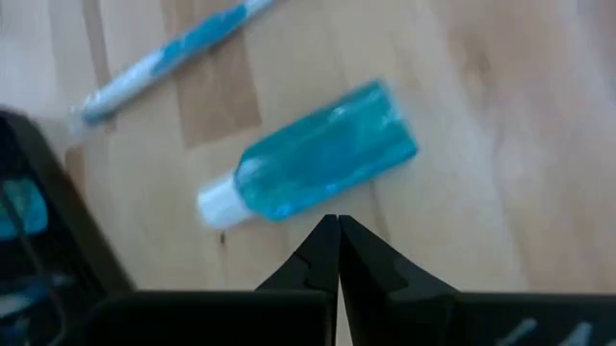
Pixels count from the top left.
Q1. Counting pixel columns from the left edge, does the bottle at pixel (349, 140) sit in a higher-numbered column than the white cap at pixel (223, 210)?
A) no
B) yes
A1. B) yes

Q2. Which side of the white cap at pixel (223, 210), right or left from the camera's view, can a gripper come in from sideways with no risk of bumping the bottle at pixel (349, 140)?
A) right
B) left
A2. B) left

